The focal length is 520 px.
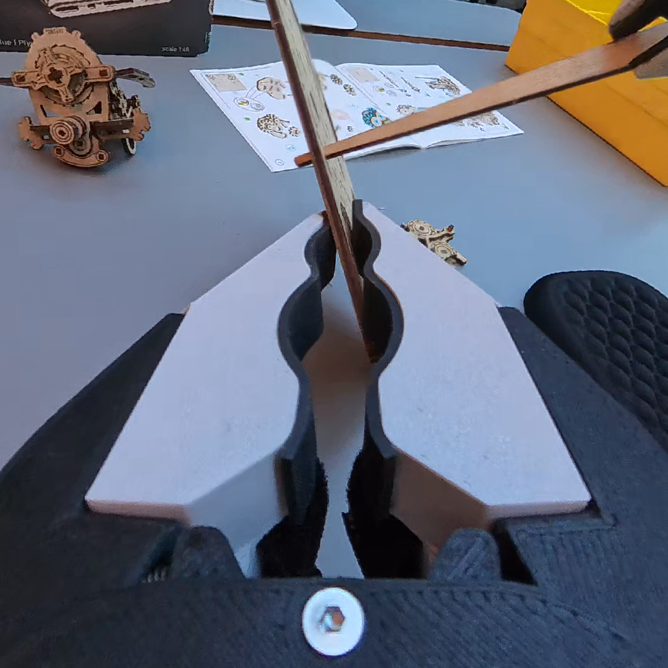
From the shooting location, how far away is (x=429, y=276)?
10.3 centimetres

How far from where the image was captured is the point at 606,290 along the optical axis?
34.5 cm

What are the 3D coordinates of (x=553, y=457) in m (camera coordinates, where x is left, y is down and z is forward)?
(-0.030, 0.015, 0.072)

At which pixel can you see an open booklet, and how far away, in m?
(359, 102), 0.438 m

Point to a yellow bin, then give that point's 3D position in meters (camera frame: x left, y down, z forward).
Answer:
[655, 102], at (-0.335, -0.243, 0.497)

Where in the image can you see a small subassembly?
[436, 237]

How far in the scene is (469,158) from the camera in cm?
44.6

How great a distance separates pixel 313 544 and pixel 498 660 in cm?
17.1

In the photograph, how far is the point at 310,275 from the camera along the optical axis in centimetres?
10.4

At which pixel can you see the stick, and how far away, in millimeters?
[467, 105], 127 millimeters

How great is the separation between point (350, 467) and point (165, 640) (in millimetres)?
188

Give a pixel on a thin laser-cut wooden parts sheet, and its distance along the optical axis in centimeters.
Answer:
[285, 35], 13.1 centimeters

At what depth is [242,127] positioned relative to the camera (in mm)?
377

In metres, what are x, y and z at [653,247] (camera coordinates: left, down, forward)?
(-0.280, -0.079, 0.437)

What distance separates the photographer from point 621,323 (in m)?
0.328

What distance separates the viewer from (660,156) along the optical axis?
515mm

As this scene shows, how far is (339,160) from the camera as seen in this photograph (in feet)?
0.613

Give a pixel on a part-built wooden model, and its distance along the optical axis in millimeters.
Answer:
(77,102), 281 millimeters
